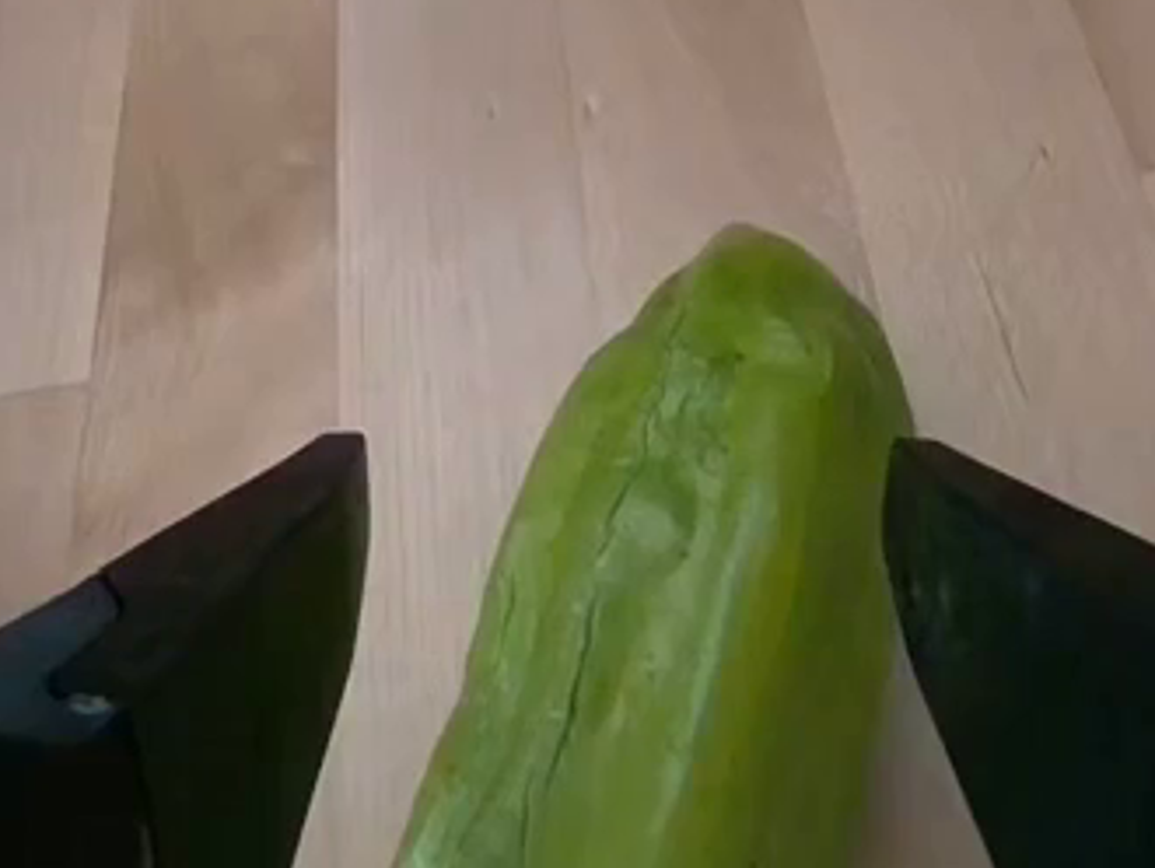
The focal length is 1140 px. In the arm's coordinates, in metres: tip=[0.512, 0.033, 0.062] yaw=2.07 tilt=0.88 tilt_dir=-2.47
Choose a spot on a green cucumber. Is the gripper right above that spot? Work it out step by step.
Green cucumber: pixel (645, 778)
Spot straight below the gripper: (666, 550)
Offset right in the picture ≈ -0.004 m
Offset up in the picture ≈ -0.025 m
Picture right, in the arm's axes = (cos(yaw), sin(yaw)) = (cos(2.07), sin(2.07)) = (-0.479, 0.878)
Picture up, in the arm's axes = (-sin(yaw), cos(yaw)) = (-0.878, -0.479)
Move = offset right · picture right + offset up · picture up = -0.004 · (-0.479, 0.878) + (-0.025) · (-0.878, -0.479) = (0.024, 0.008) m
New position = tip + move = (0.512, 0.033) + (0.024, 0.008) = (0.536, 0.041) m
Length of the move = √(0.024² + 0.008²) = 0.025 m
Lined up (within 0.02 m)? 0.025 ≥ 0.02, so no
